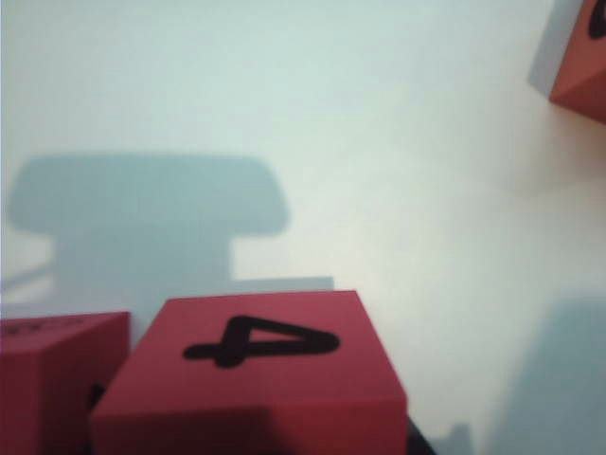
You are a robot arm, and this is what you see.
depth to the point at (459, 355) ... 14.0 centimetres
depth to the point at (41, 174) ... 13.5 centimetres
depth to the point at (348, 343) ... 8.8 centimetres
